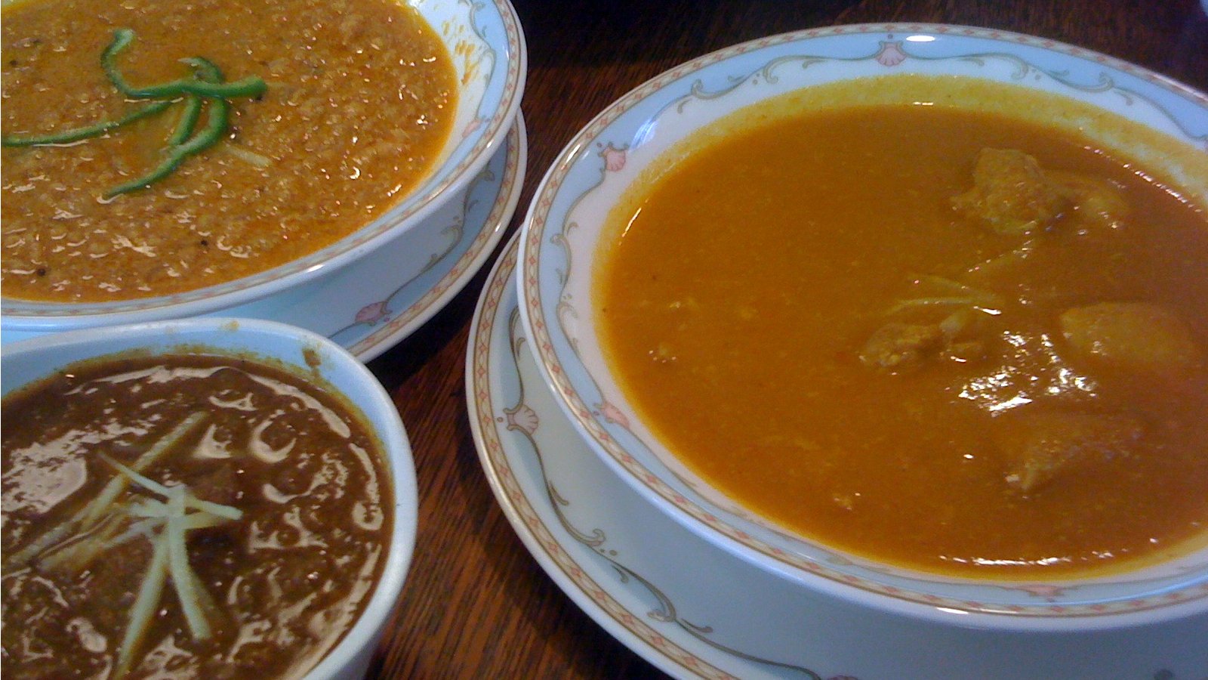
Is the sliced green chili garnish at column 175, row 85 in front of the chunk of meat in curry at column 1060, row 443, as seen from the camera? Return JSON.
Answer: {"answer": false}
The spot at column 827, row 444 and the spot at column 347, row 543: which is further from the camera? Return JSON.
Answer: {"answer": "spot at column 827, row 444"}
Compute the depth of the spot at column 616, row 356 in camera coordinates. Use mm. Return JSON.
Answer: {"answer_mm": 235}
